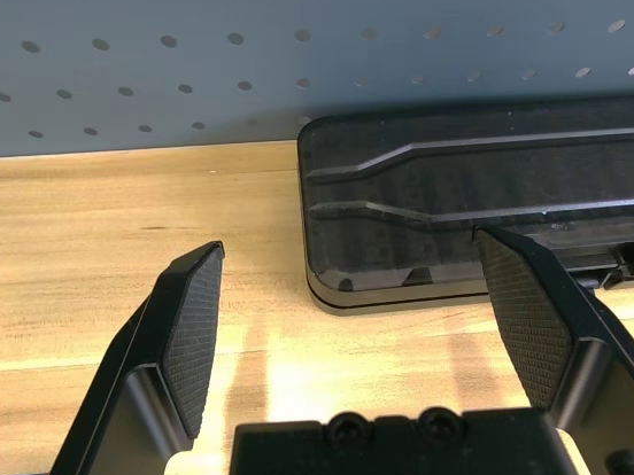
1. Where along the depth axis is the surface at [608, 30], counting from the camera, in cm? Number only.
22.9
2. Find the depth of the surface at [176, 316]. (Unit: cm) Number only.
8.7
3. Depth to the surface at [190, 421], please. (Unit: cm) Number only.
8.6
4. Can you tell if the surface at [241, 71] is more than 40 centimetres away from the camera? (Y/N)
N
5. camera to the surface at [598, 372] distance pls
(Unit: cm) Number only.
7.9
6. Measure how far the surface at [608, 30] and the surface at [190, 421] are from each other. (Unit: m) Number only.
0.269
